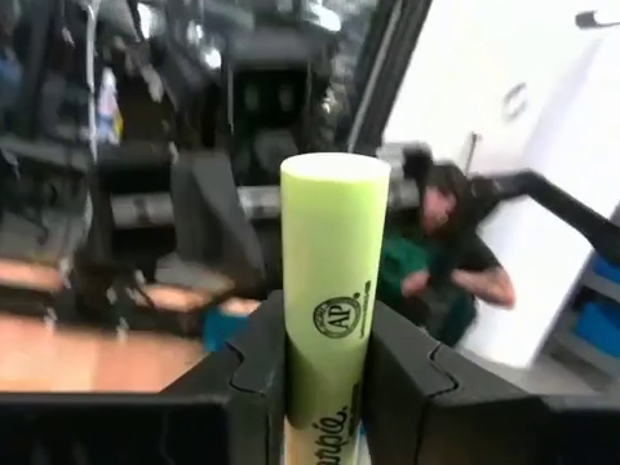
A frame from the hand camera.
(1) I'd like the distance from the camera to pixel 587,339. Measure in centimeters. Just the number.
Solution: 320.6
(2) Please report how much more distance separates the camera from pixel 598,118 than from pixel 200,376. Measure in centimeters. Just the number.
Solution: 273.1
(3) Let me know the depth of pixel 464,381. Measure in centimeters. Just the number.
Solution: 6.2
(4) Which is closest to the camera between pixel 563,362 and pixel 295,206?
Solution: pixel 295,206
(5) Say the depth of pixel 283,394. Measure in centimeters. Just the number.
Solution: 7.6
(6) What is the distance between pixel 587,339 and pixel 200,376, measured point to point? Measure in centimeters. Just the number.
Solution: 383.6
